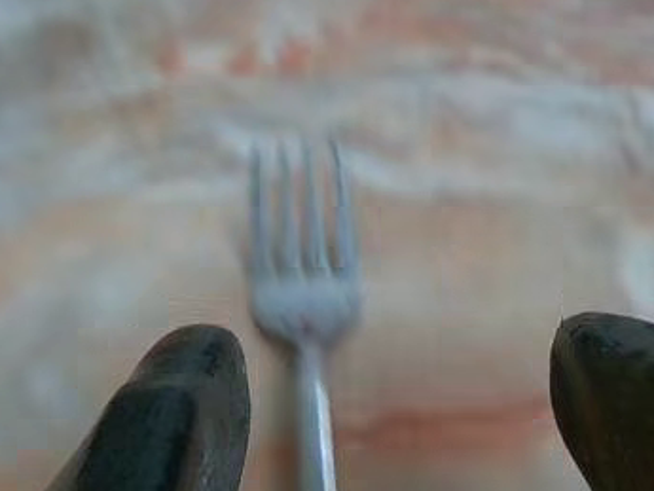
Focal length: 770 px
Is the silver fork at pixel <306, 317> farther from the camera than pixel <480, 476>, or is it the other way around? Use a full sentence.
From the camera's viewpoint, the farther of the silver fork at pixel <306, 317> and pixel <480, 476> is the silver fork at pixel <306, 317>.
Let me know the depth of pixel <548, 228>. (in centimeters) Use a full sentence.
The z-distance from the camera to pixel <548, 228> is 18.0 centimeters.
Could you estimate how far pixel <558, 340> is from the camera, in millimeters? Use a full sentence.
The depth of pixel <558, 340> is 107 millimeters.
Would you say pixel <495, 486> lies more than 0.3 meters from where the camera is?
No.
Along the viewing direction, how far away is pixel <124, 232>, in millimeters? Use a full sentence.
Looking through the camera, pixel <124, 232> is about 186 millimeters away.
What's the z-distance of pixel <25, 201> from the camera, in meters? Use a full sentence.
Looking through the camera, pixel <25, 201> is about 0.198 meters away.
